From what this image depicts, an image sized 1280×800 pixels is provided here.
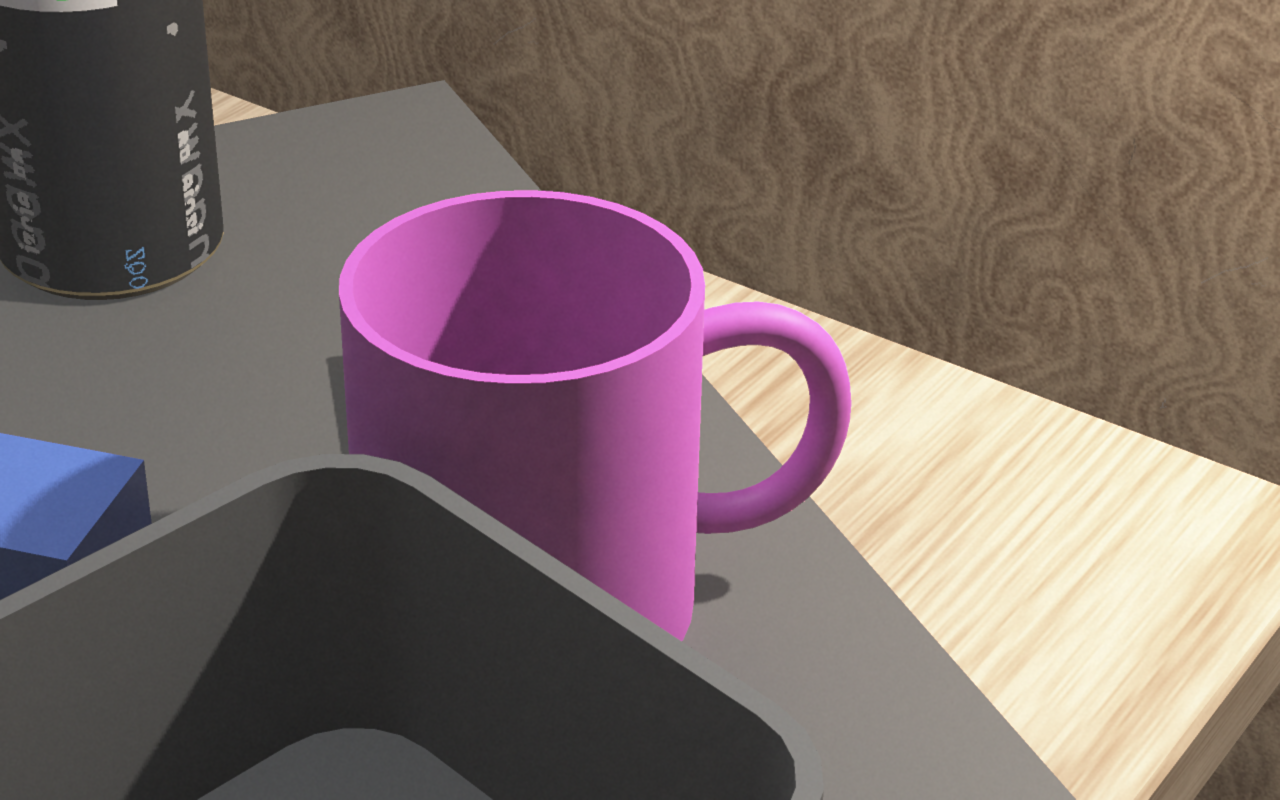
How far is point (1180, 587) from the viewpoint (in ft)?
1.97

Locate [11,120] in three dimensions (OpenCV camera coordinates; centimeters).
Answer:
(-17.2, -7.6, 66.9)

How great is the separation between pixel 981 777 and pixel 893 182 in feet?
1.54

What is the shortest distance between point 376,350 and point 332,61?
644 millimetres

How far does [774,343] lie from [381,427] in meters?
0.09

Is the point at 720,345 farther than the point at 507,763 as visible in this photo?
Yes

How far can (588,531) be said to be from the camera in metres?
0.54

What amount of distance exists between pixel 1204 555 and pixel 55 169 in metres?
0.33

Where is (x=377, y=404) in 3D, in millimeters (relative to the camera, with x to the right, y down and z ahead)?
(-57, 1, 529)

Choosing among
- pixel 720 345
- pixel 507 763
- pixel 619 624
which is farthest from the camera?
pixel 720 345

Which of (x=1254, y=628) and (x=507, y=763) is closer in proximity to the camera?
(x=507, y=763)

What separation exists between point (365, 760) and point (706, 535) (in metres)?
0.12

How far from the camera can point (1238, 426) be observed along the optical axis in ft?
3.08

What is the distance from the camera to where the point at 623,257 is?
22.58 inches

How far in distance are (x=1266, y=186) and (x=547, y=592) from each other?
484 mm

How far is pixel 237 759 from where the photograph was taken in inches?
21.03

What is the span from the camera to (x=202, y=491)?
0.63m

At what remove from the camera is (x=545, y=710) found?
19.72 inches

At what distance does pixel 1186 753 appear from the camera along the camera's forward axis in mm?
558

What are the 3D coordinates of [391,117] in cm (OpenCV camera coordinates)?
(-8.1, -9.2, 79.6)

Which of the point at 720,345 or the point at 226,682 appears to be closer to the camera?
the point at 226,682

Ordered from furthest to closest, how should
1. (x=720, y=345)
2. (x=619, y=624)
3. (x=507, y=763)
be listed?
(x=720, y=345) > (x=507, y=763) > (x=619, y=624)

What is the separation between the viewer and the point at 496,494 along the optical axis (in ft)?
1.72
